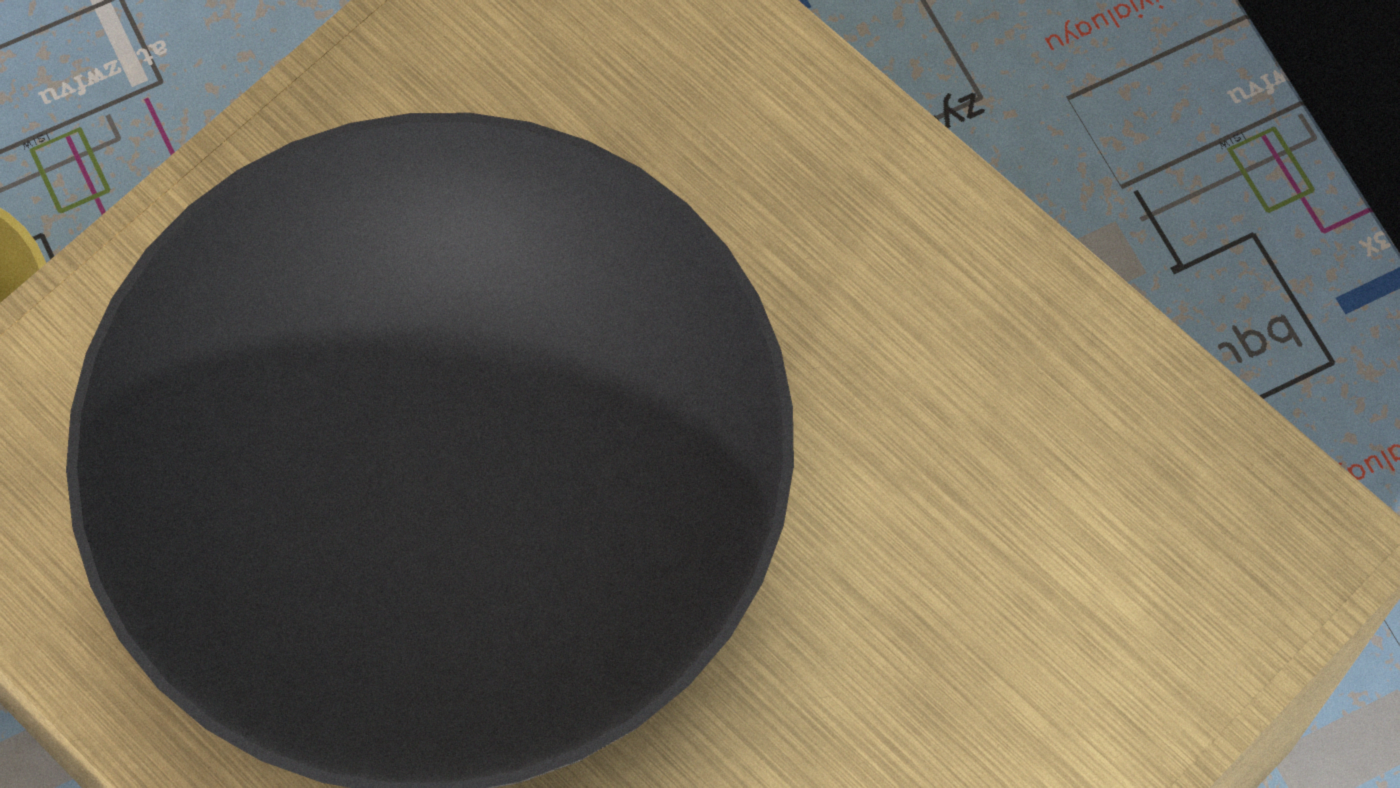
Distance (the spot at pixel [506, 34], the bowl located at [430, 452])	141 millimetres
depth of the spot at pixel [1392, 71]	1321 millimetres
lens-to-bowl located at [430, 452] distance	879 millimetres
